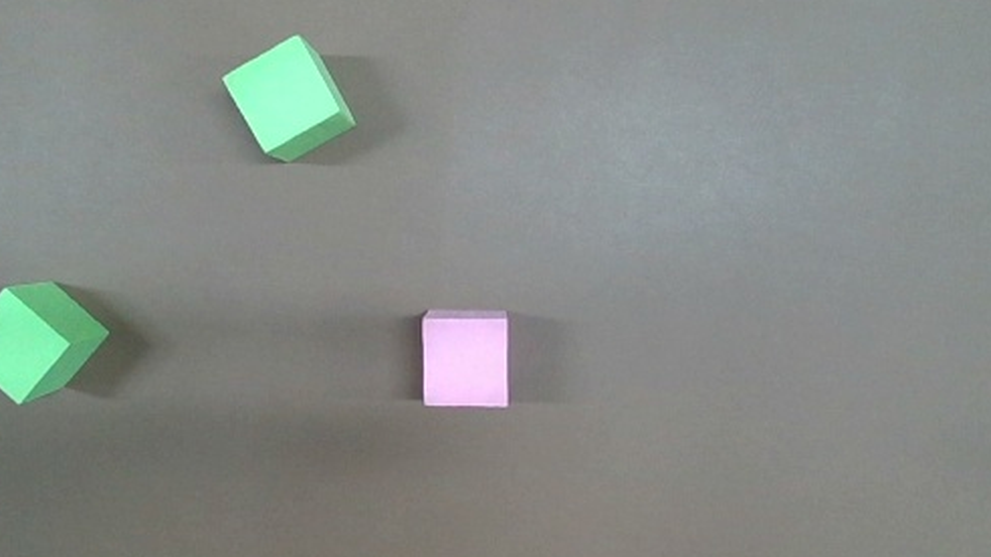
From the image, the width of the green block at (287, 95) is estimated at 6.4cm.
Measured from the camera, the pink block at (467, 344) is 54.7cm away.
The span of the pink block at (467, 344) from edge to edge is 5.8cm.
